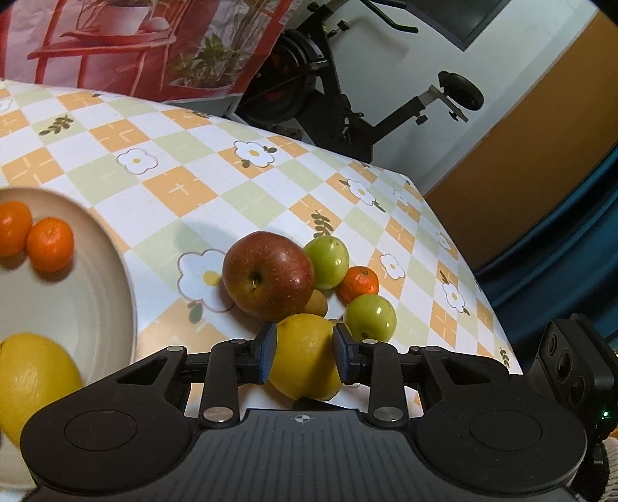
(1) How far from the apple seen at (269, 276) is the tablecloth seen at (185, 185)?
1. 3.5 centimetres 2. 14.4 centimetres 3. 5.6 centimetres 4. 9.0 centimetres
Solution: 2. 14.4 centimetres
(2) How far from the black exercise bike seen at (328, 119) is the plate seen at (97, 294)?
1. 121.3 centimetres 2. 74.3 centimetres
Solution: 1. 121.3 centimetres
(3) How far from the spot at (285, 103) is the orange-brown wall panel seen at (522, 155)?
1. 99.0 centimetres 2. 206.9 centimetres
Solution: 1. 99.0 centimetres
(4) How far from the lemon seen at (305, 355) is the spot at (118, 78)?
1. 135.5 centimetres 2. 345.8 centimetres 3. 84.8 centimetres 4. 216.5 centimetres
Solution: 3. 84.8 centimetres
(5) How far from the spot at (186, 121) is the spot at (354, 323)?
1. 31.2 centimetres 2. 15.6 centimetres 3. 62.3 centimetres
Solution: 1. 31.2 centimetres
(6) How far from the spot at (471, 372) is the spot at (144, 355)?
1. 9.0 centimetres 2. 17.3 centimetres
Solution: 2. 17.3 centimetres
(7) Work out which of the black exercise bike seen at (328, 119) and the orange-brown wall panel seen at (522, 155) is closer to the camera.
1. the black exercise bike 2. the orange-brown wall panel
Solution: 2. the orange-brown wall panel
